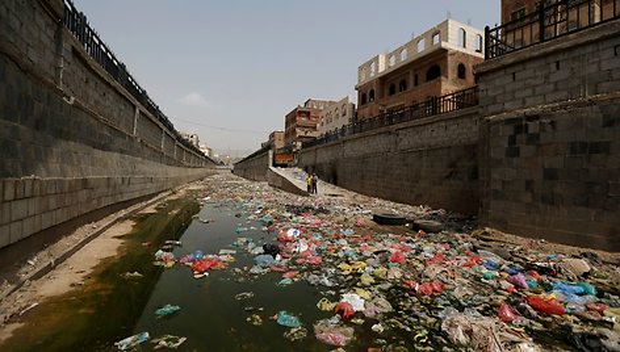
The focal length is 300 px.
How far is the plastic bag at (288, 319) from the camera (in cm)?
343.4
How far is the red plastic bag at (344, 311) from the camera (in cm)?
364.8
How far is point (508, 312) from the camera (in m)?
3.570
